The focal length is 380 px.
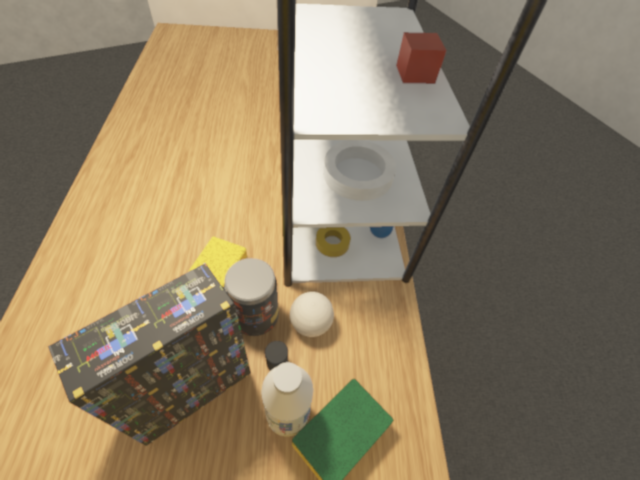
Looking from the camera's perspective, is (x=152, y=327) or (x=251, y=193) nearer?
(x=152, y=327)

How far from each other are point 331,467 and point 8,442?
1.343 feet

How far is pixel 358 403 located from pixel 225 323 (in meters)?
0.226

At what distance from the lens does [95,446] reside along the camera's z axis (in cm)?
48.8

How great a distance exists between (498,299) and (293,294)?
1277 millimetres

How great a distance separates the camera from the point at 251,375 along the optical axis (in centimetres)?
55.4

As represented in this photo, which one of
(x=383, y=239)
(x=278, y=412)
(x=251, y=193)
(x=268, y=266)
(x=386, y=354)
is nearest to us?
(x=278, y=412)

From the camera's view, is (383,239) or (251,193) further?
(251,193)

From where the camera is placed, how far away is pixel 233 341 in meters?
0.442

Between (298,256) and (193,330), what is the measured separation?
0.323 metres

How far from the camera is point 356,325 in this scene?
0.611 m

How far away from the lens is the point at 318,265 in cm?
66.5

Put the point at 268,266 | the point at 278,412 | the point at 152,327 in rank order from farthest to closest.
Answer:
the point at 268,266
the point at 278,412
the point at 152,327

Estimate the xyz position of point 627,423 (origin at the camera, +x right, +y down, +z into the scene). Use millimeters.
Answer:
(1084, 647, 1349)

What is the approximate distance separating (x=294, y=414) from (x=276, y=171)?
0.518 metres

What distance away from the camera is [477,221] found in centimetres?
187.7

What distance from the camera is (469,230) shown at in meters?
1.839

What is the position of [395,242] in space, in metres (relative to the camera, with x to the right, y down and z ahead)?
(0.139, 0.005, 0.706)

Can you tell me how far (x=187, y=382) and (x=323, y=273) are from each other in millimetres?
289

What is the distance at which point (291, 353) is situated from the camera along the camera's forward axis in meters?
0.577

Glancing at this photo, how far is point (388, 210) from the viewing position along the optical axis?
54.9 centimetres

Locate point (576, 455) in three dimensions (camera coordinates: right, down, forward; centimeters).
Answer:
(85.6, 71.9, 127.7)

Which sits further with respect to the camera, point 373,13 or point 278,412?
point 373,13
